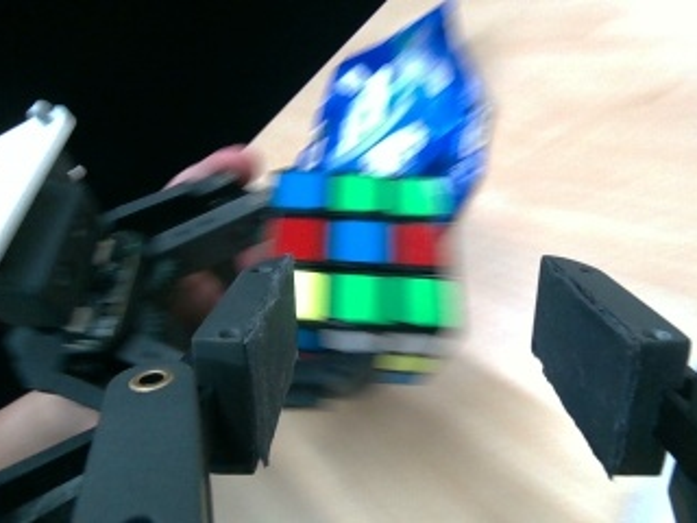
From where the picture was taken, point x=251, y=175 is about 206 millimeters away.
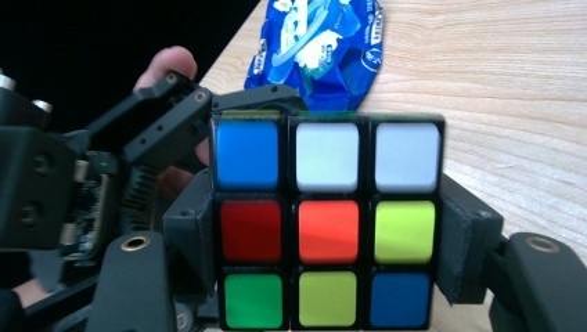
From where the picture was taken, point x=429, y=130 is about 73 millimeters away.
